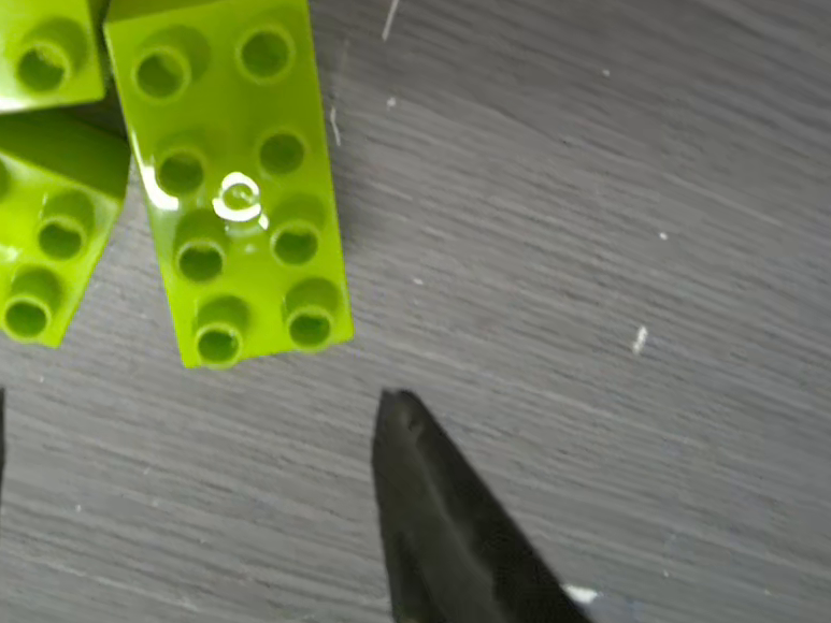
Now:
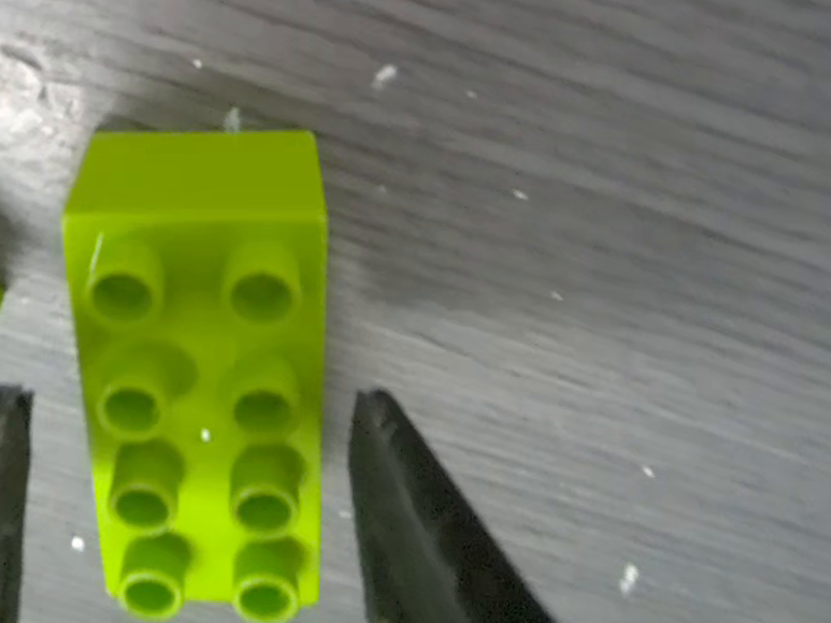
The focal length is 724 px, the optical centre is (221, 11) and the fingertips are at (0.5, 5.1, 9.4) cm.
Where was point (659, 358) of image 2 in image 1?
[680, 130]
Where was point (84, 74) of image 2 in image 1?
out of view
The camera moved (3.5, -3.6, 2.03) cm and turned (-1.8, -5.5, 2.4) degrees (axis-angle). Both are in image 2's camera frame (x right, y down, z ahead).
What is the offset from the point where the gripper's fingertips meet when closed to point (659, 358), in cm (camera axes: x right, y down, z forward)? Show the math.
Match in image 1: (680, 130)
Lens distortion: small
Without the rotation = (680, 130) rotated by (1.8, 5.5, -2.4) degrees = (786, 92)
Shift in y = 92 - 358 = -266 px
Pixels from centre = 92 - 11 = 81 px
Depth = (focal length * move down - pixels from centre * move ahead) / shift = (724 * (-3.6) - 81 * 2.03) / (-266) = (-2606.4 - 164.43) / (-266) = -2770.83 / (-266) = 10.4 cm
Right of the camera ~ 6.3 cm
Down from the camera ~ 4.7 cm
From the fingertips = (right, down, depth) - fingertips = (6.3, 4.7, 10.4) - (0.5, 5.1, 9.4) = (5.8, -0.4, 1.0) cm
Would closing now pinch that exact spot? no
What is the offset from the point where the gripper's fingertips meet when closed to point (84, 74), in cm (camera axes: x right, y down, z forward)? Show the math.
Match in image 1: out of view, so can't triangulate
Depth ~ 9.9 cm
Right of the camera = (x - centre x) * depth / focal length = (84 - 221) * 9.9 / 724 = -1.9 cm
Down from the camera = (y - centre y) * depth / focal length = (74 - 11) * 9.9 / 724 = 0.9 cm
From the fingertips = (right, down, depth) - fingertips = (-1.9, 0.9, 9.9) - (0.5, 5.1, 9.4) = (-2.4, -4.2, 0.5) cm
Would closing now pinch that exact spot? no
